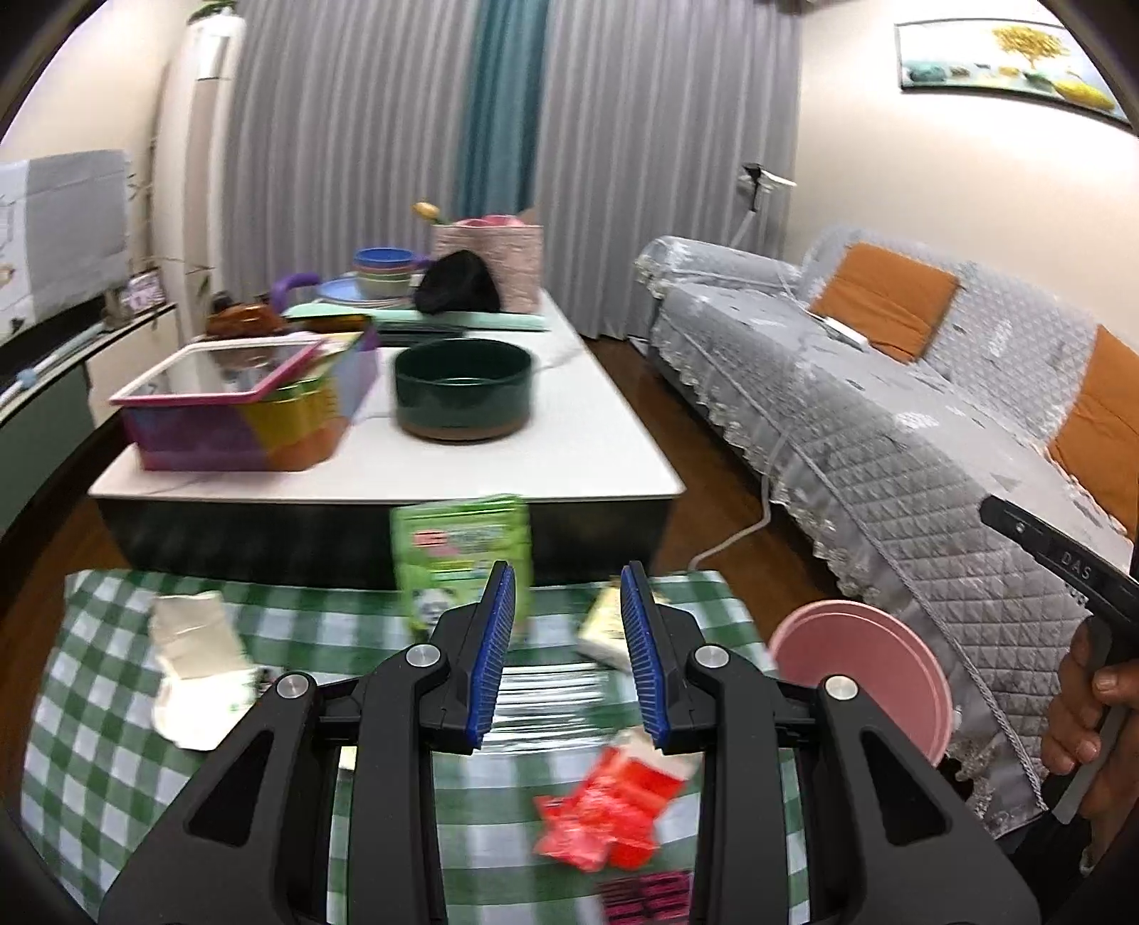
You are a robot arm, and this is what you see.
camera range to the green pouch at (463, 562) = 31cm
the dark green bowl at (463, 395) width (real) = 13cm
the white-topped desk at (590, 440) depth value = 41cm
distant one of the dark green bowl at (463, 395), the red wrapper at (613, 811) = the dark green bowl
